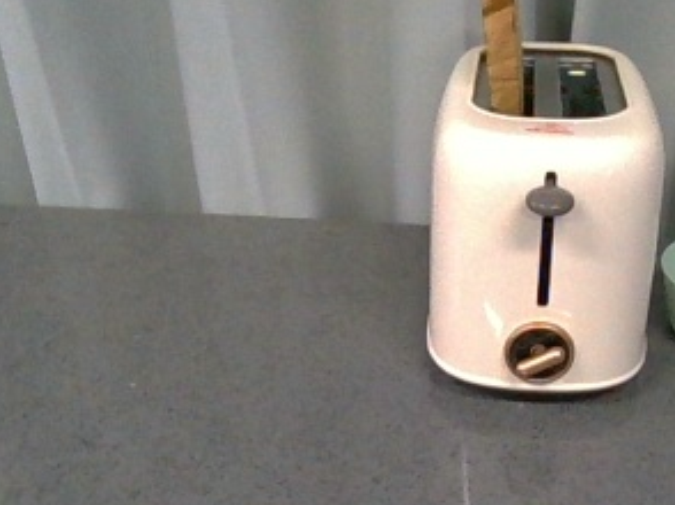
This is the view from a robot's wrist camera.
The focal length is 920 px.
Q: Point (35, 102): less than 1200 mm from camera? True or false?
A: true
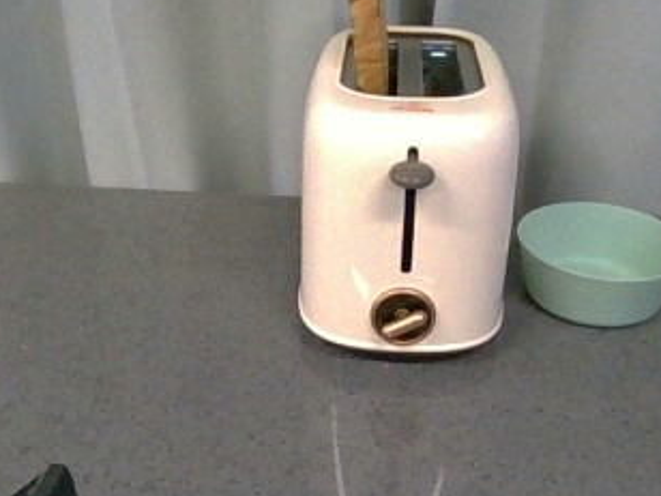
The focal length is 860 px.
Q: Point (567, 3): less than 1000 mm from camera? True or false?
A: true
